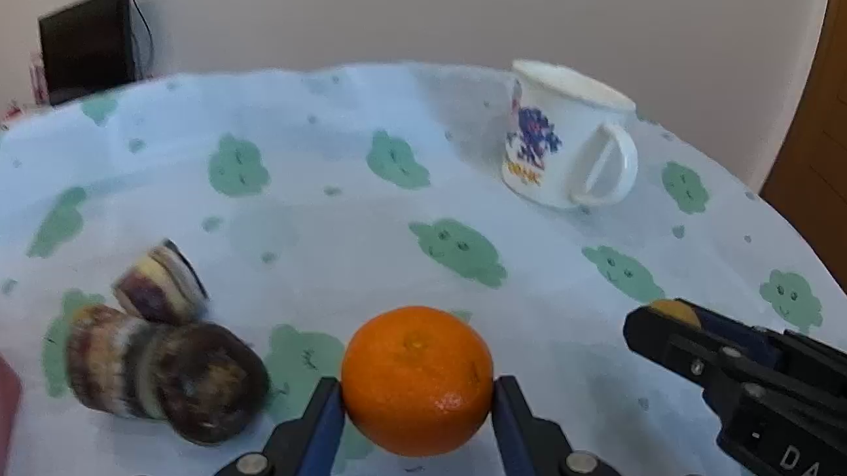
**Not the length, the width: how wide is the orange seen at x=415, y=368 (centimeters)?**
4.3 cm.

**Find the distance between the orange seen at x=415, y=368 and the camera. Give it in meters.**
0.104 m.

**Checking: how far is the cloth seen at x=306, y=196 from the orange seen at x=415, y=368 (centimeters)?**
18.5 cm.

